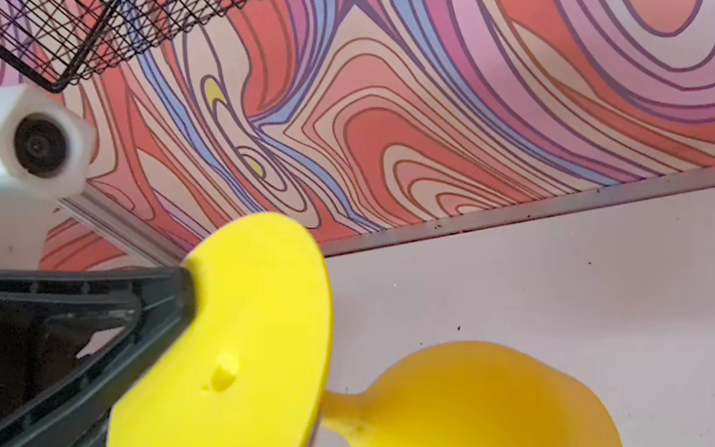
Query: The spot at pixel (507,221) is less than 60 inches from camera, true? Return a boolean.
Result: true
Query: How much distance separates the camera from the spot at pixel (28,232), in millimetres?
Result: 240
